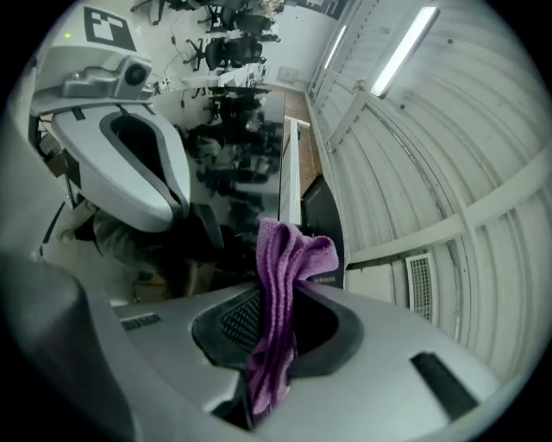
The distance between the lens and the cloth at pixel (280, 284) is 0.3 feet.
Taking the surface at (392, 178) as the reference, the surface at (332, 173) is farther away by 2.5 feet.
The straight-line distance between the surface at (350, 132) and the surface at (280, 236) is 8.0 feet.
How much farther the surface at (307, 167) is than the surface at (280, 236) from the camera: 5.6 feet.
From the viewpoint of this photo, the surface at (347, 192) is 5.7 feet away.
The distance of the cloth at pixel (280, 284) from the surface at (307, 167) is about 6.3 feet.
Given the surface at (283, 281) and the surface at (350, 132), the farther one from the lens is the surface at (350, 132).
